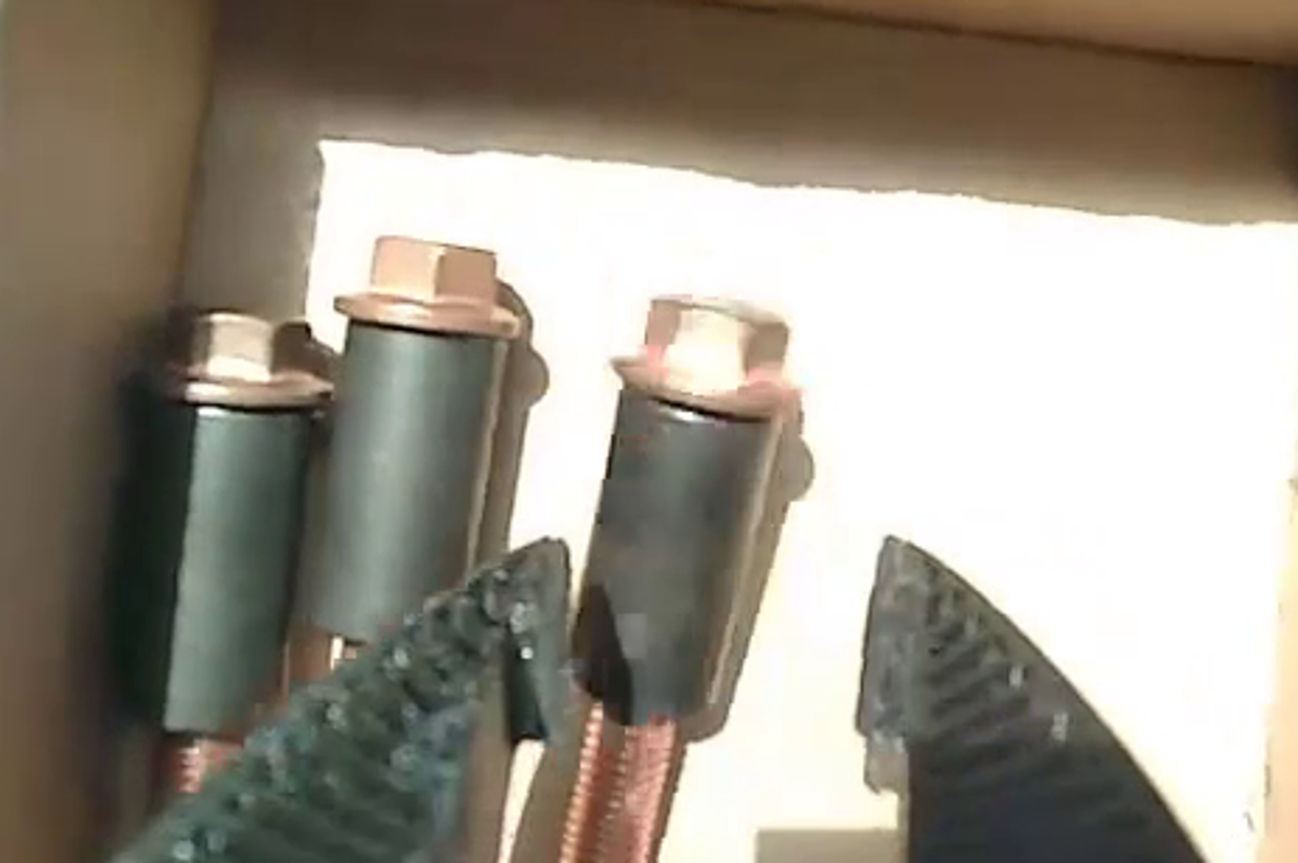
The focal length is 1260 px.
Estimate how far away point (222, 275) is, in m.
0.15
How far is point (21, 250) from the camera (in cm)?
10.6
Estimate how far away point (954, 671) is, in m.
0.11
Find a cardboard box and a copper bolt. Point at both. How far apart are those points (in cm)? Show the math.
Cardboard box: pixel (1125, 177), depth ~ 15.9 cm
Copper bolt: pixel (626, 780), depth ~ 14.1 cm
Difference across the image ~ 9.3 cm
Depth difference = 15.9 - 14.1 = 1.8 cm
Straight-line distance = sqrt(difference across the image**2 + depth difference**2) = sqrt(9.3**2 + 1.8**2) = 9.5 cm
